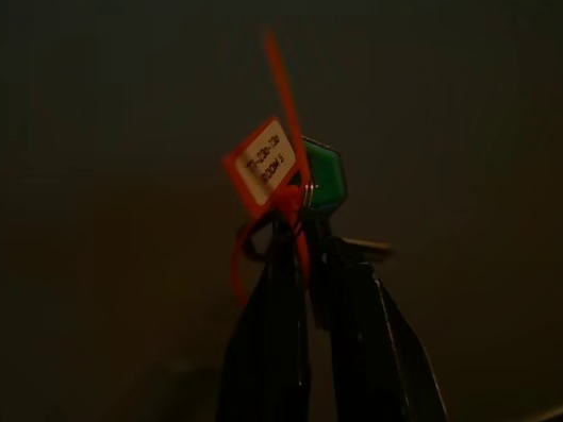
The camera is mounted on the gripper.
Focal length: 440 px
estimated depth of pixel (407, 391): 2.7 inches.
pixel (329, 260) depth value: 4.0 inches.
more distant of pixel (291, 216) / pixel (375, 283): Pixel (291, 216).
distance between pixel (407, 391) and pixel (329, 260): 1.5 inches.
